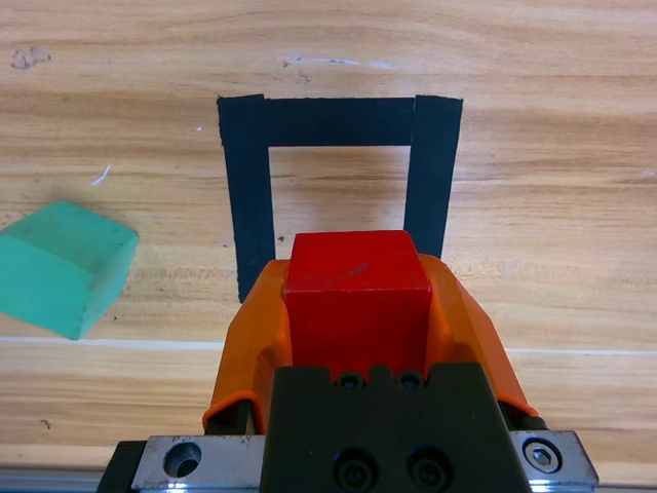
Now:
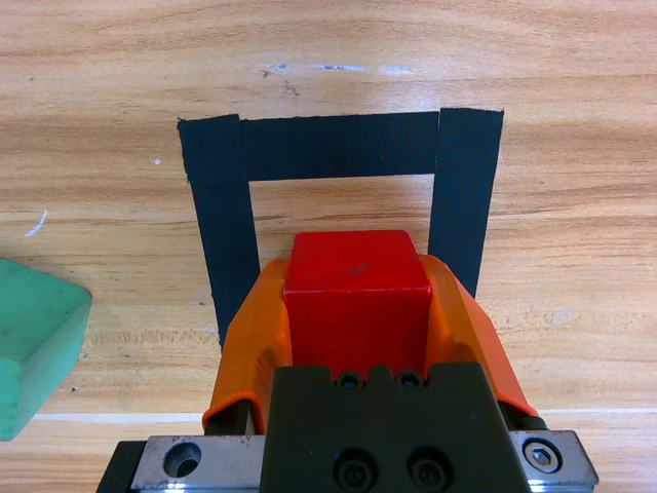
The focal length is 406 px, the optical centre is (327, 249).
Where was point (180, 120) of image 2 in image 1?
[219, 97]
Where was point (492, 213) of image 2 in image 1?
[455, 179]
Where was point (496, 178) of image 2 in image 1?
[457, 150]
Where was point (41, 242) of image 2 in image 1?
[102, 191]
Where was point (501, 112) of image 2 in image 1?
[461, 100]
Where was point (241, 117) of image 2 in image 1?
[265, 96]
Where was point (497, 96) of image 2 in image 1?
[457, 87]
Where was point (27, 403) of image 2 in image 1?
[91, 311]
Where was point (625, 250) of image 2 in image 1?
[559, 213]
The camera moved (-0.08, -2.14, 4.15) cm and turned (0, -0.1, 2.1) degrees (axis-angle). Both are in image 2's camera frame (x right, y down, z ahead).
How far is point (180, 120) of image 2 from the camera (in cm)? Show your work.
Match in image 1: (219, 97)
Lens distortion: small
With the camera's turn undone = (219, 97) rotated by (0, 0.1, -2.1) degrees = (214, 101)
Parallax in x = 214 − 180 = 34 px
Pixels from centre = 214 − 327 = -113 px
Depth = (focal length × move right − pixels from centre × move ahead) ÷ parallax = (406 × (-0.08) − (-113) × 4.15) ÷ 34 = (-32.48 − (-468.95)) ÷ 34 = 436.47 ÷ 34 = 12.8 cm
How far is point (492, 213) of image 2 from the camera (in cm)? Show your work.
Match in image 1: (455, 179)
Lens distortion: small
With the camera's turn undone = (455, 179) rotated by (0, 0.1, -2.1) degrees = (453, 174)
Parallax in x = 453 − 492 = -39 px
Pixels from centre = 453 − 327 = 126 px
Depth = (focal length × move right − pixels from centre × move ahead) ÷ parallax = (406 × (-0.08) − 126 × 4.15) ÷ (-39) = (-32.48 − 522.9) ÷ (-39) = -555.38 ÷ (-39) = 14.2 cm
